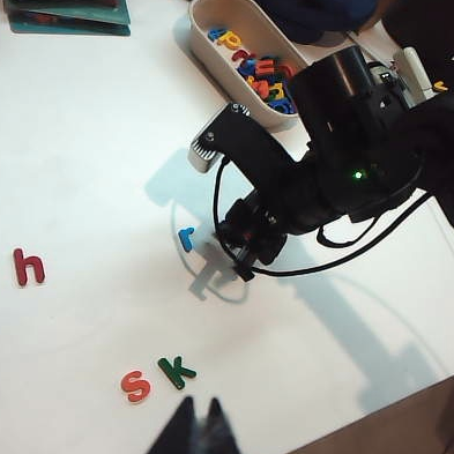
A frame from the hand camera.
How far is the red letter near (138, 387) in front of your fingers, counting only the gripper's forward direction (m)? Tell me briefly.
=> It's 0.245 m.
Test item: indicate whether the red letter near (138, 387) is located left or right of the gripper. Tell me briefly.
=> My answer: left.
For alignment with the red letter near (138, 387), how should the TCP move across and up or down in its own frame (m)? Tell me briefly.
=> It's 0.087 m left and 0.264 m down.
